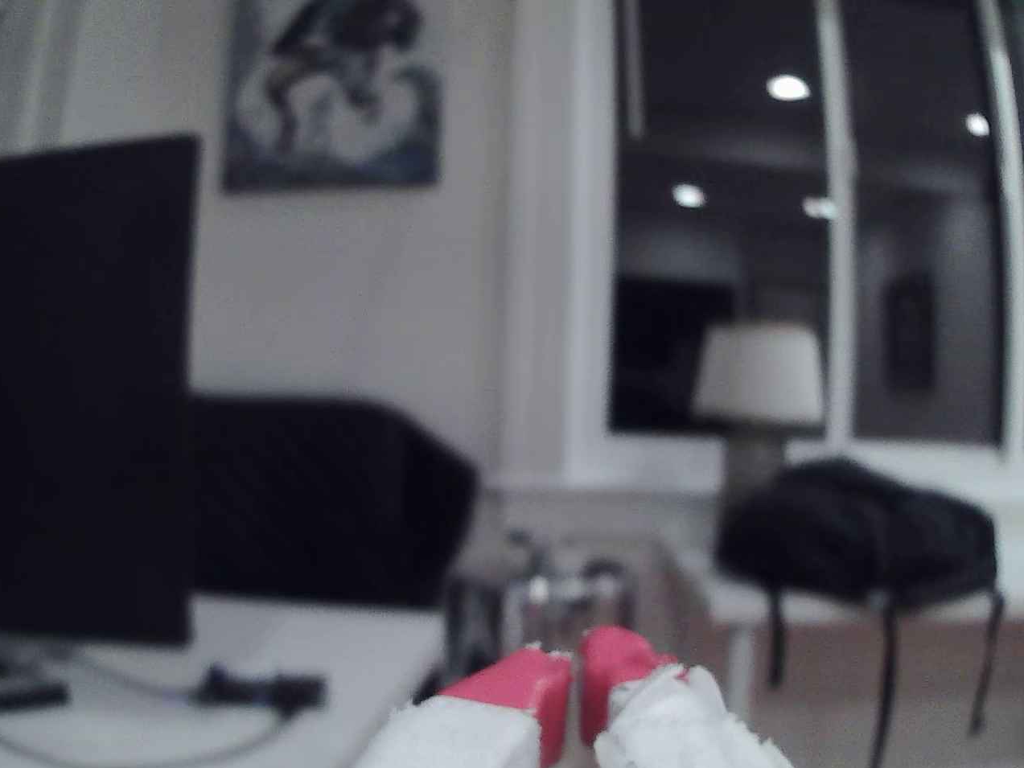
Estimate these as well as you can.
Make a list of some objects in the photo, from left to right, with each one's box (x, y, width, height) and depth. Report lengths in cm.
1. black power adapter: [193, 665, 134, 53]; 74.1 cm
2. framed painting: [224, 0, 219, 192]; 167.4 cm

